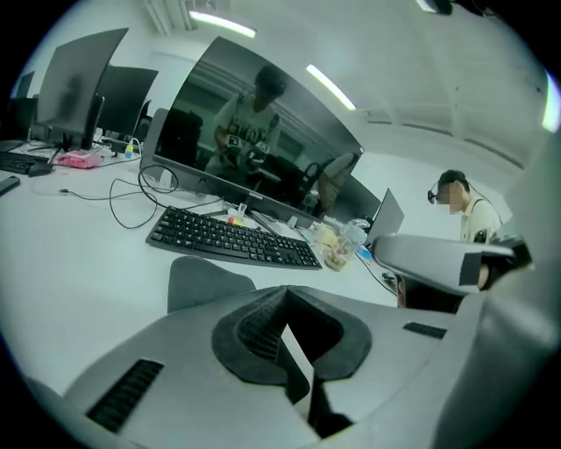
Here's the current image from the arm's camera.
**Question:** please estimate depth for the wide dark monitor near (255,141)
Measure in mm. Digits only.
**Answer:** 312

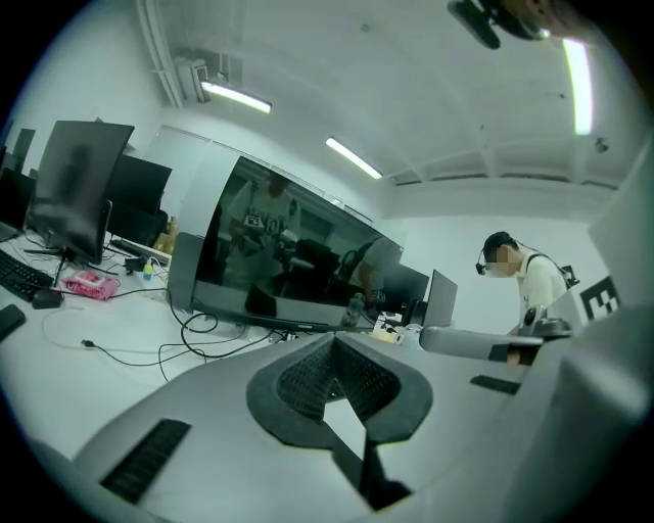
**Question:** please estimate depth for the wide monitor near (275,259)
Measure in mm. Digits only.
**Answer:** 348

